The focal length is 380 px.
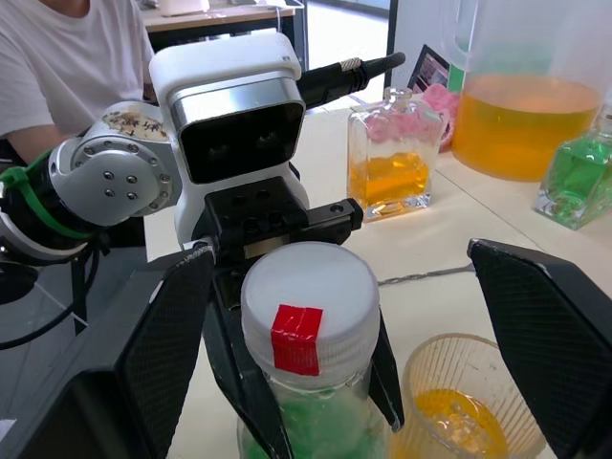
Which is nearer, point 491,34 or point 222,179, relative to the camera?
point 222,179

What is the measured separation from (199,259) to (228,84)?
0.171ft

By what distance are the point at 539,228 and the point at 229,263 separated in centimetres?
41.5

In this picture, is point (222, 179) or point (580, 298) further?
point (222, 179)

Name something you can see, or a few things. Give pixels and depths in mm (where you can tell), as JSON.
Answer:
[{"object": "person", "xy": [67, 67], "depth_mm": 838}, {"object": "white cap", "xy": [308, 297], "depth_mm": 91}, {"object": "glass", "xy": [466, 417]}]

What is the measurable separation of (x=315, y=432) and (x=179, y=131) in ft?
0.30

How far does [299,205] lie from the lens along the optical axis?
143mm

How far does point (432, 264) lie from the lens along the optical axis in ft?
1.26

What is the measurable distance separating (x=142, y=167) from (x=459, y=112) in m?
0.48

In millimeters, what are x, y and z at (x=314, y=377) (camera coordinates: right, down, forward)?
(2, 36, 89)

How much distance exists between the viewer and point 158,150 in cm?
20.4

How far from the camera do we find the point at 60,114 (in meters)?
0.86

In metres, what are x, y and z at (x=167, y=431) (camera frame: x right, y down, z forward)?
(-0.026, 0.039, 0.070)

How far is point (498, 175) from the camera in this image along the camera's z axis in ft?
1.67

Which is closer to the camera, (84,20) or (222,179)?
(222,179)

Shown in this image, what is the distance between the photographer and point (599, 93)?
449 millimetres

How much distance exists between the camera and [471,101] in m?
0.51

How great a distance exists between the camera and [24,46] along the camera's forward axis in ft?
2.47
